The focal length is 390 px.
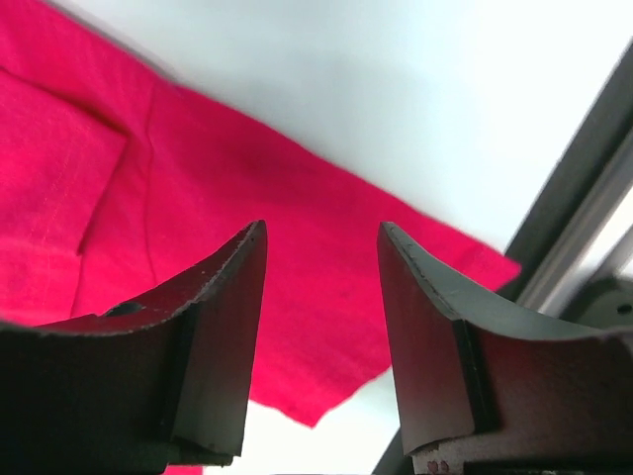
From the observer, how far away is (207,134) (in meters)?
0.172

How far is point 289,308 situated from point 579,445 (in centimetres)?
19.6

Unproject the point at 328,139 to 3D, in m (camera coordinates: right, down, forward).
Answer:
(0.005, -0.043, 0.176)

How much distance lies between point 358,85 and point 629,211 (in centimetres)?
14.1

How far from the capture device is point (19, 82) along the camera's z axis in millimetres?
163

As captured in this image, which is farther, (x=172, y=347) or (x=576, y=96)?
(x=576, y=96)

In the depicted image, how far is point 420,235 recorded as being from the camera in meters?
0.194

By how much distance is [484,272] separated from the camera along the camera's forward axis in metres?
0.202

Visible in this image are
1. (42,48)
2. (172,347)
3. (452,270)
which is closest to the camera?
(172,347)

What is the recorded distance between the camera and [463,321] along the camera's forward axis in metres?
0.068

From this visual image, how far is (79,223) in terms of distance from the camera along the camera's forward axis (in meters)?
0.197

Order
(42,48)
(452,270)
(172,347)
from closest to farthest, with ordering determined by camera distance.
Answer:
(172,347)
(452,270)
(42,48)

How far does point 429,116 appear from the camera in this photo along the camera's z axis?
0.547 ft

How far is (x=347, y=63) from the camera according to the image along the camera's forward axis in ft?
0.525

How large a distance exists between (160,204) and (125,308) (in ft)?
0.423

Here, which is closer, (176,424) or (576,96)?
(176,424)

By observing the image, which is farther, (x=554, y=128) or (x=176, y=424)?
(x=554, y=128)

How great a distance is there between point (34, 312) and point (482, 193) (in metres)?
0.269

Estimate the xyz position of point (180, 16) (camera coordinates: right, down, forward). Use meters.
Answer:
(-0.057, -0.091, 0.162)

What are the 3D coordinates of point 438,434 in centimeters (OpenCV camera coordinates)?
(2.6, 4.2, 7.9)

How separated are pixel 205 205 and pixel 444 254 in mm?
125

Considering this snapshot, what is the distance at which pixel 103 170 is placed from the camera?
18.2 cm

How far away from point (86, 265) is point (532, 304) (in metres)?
0.252
